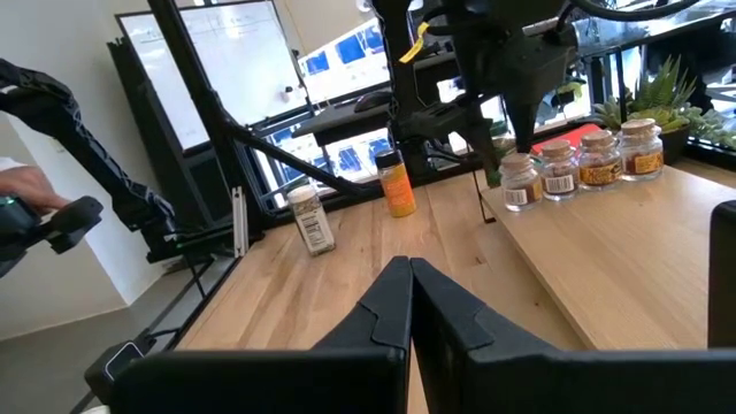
required lateral move for the barcode seen at x=560, y=184:
right
remaining stroke from the gripper tips to the barcode seen at x=560, y=184 (cm):
30.2
